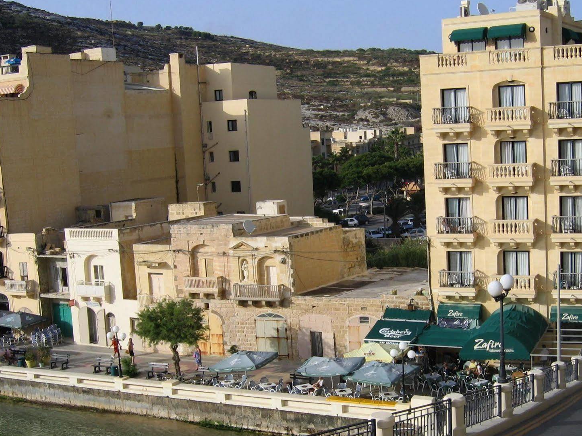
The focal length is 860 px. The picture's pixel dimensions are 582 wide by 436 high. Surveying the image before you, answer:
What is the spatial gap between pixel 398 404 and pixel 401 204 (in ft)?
127

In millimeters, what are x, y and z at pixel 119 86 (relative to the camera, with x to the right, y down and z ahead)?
(-10591, -8120, 54079)

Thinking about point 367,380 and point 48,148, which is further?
point 48,148

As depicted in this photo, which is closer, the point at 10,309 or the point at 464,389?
the point at 464,389

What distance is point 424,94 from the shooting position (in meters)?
34.0

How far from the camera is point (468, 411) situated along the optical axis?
19.0 metres

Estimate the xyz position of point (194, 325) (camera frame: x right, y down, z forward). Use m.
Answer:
(-4.05, 4.52, 36.12)

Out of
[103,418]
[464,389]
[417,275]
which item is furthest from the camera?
[417,275]

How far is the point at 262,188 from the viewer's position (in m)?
57.8

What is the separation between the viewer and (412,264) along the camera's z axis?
48.1 metres

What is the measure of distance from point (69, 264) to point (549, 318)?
2355cm

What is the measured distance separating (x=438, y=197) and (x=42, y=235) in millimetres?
22016

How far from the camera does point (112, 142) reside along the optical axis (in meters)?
53.8

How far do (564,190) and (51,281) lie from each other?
1047 inches

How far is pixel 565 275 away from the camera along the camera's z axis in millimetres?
32051

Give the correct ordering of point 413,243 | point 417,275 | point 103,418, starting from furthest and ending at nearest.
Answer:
point 413,243
point 417,275
point 103,418

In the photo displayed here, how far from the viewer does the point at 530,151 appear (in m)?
32.6

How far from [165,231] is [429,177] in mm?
15746

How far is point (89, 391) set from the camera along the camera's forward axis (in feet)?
118

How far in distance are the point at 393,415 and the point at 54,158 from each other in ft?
123

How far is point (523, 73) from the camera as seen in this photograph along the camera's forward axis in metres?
32.4

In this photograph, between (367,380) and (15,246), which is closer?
(367,380)

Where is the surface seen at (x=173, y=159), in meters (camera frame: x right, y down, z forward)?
(-7.84, -3.93, 58.02)
